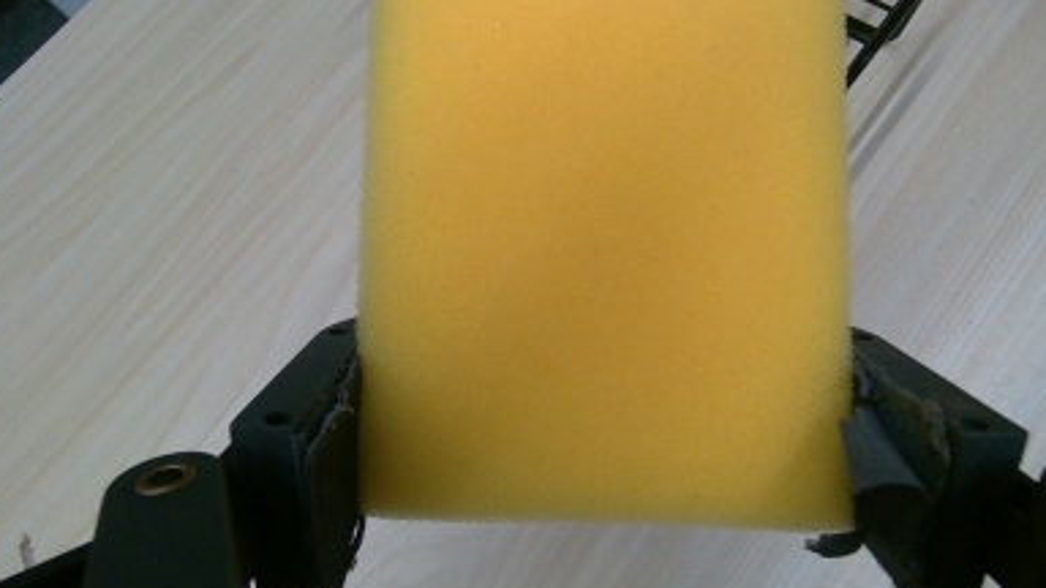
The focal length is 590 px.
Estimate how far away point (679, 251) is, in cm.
8.1
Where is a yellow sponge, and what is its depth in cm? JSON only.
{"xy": [606, 289], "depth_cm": 8.1}
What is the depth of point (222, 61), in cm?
31.1
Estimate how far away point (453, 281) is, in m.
0.081
